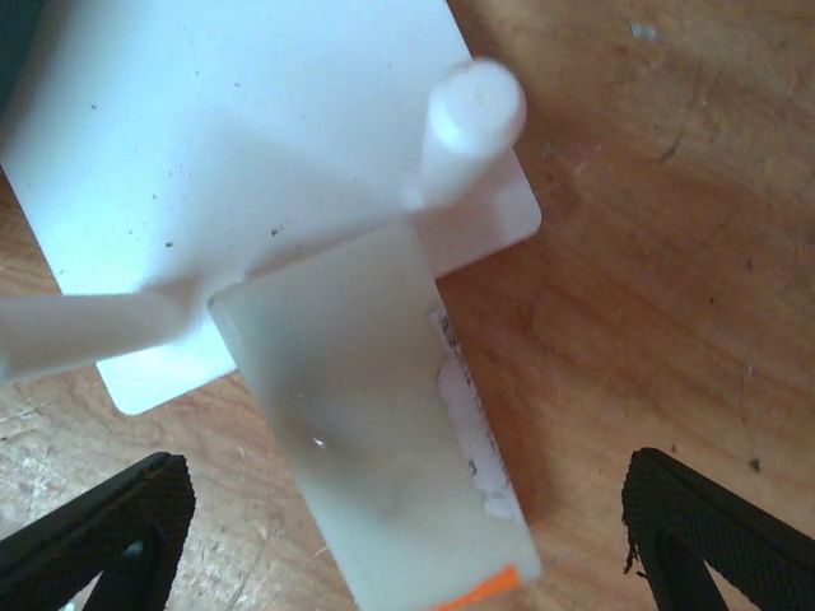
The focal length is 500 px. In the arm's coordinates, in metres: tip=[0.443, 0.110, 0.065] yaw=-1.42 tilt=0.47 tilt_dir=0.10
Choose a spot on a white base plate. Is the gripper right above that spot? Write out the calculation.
White base plate: at (201, 143)
Where the gripper would land: (407, 446)
Offset right in the picture ~ -0.052 m
Offset up in the picture ~ 0.075 m
Picture right, in the arm's axes = (cos(yaw), sin(yaw)) = (cos(-1.42), sin(-1.42)) = (0.150, -0.989)
Picture up, in the arm's axes = (-sin(yaw), cos(yaw)) = (0.989, 0.150)
Move = offset right * picture right + offset up * picture up = -0.052 * (0.150, -0.989) + 0.075 * (0.989, 0.150) = (0.066, 0.063) m
Goal = tip + move = (0.443, 0.110) + (0.066, 0.063) = (0.509, 0.173) m
Distance to move = sqrt(0.066**2 + 0.063**2) = 0.091 m
Lined up (within 0.02 m)? 0.091 >= 0.02, so no
